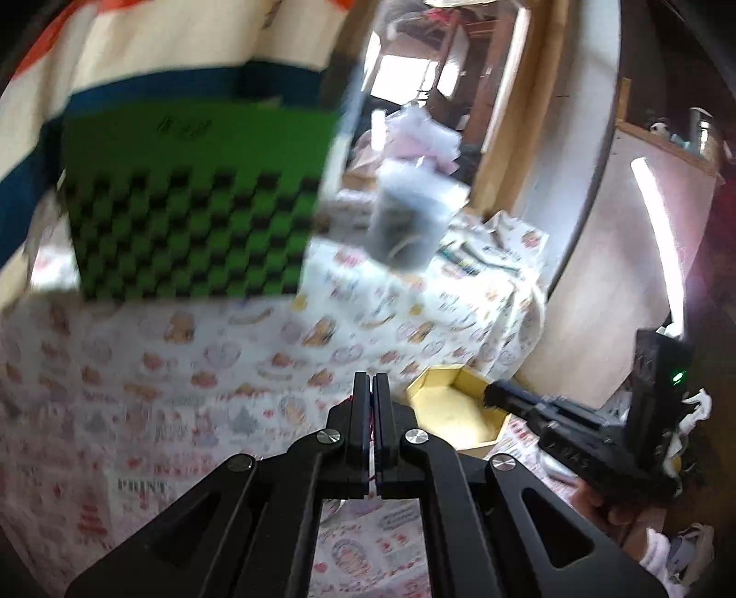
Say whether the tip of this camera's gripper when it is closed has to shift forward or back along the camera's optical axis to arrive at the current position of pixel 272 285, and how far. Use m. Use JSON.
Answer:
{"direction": "forward", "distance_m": 0.063}

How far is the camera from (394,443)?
3.04 inches

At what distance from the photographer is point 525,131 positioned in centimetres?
37.7

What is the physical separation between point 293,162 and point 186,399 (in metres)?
0.250

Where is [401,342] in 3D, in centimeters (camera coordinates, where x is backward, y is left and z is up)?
(-33.4, -4.3, -4.2)

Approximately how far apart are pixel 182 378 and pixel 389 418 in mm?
237

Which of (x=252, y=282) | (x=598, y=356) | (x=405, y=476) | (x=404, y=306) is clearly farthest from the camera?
(x=598, y=356)

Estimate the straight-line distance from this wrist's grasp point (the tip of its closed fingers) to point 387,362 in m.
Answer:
0.221

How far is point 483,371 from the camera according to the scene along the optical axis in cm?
43.2

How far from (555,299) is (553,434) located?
36.1 cm

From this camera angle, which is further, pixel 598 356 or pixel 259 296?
pixel 598 356

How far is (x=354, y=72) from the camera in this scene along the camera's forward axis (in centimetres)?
15.1

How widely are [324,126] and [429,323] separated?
0.251 m

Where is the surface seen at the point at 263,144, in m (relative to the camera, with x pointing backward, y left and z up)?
(-0.129, 0.056, 0.089)

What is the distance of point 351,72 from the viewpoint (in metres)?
0.151

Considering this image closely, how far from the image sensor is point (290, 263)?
188mm

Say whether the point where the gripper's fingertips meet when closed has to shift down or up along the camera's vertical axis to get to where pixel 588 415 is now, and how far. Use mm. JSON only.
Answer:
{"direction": "down", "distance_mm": 52}

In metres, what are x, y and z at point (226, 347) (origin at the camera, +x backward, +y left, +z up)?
(-0.234, 0.127, -0.037)

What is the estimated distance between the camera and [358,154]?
0.398m

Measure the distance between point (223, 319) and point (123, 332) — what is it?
0.097 metres

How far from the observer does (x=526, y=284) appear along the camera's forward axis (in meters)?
0.391

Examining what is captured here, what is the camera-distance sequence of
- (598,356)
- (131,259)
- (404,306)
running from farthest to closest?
(598,356), (404,306), (131,259)

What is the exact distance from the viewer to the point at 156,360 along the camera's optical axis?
0.205 m

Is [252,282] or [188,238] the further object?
[252,282]

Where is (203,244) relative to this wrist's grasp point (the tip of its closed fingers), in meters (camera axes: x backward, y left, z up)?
(-0.020, 0.100, 0.073)

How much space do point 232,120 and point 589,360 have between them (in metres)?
0.523

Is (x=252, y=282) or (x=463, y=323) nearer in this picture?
(x=252, y=282)
